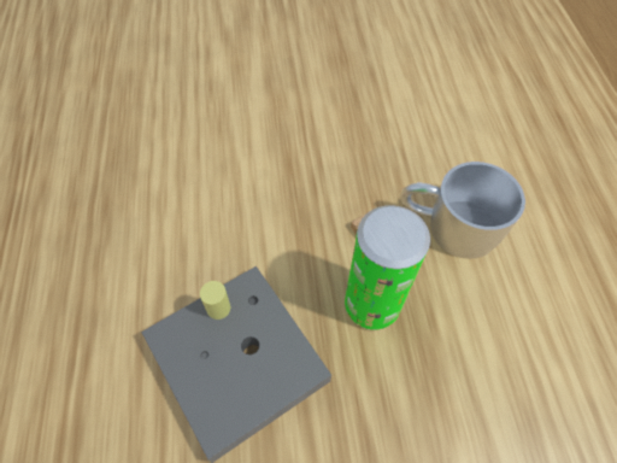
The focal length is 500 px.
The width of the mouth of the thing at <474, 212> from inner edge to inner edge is 2.8 inches.
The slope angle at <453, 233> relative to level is 88 degrees.
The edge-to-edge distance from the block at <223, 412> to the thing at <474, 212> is 6.2 inches.
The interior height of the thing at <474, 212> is 2.3 inches.
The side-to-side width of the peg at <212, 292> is 0.8 inches.
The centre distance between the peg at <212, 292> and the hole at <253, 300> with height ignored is 1.2 inches.
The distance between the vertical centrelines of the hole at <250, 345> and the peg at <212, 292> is 1.8 inches.
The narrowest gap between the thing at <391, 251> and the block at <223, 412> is 1.9 inches.
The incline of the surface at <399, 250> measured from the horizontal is 0 degrees.
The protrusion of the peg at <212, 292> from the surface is 1.4 inches.
